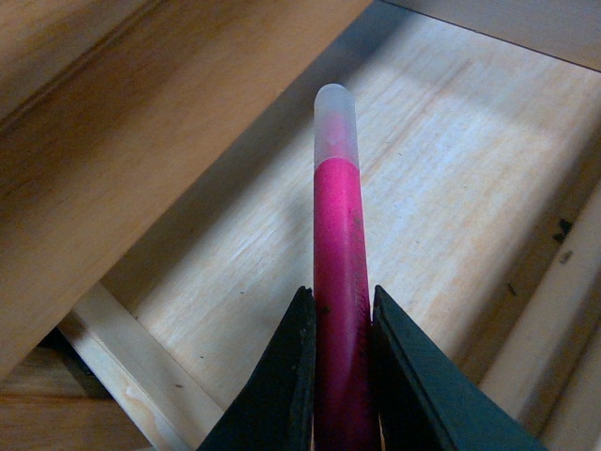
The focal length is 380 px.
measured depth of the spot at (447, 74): 11.5 in
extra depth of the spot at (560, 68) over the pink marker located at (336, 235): 6.9 in
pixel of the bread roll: Not in view
